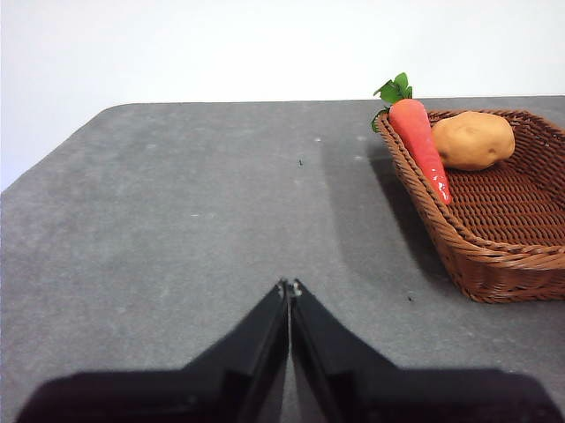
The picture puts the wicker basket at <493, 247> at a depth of 24 cm.
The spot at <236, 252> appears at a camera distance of 34 cm.
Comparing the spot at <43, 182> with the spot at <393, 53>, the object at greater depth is the spot at <393, 53>.
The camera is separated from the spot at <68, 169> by 49 cm.
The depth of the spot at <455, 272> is 29 cm.
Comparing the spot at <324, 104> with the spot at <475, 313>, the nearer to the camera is the spot at <475, 313>.
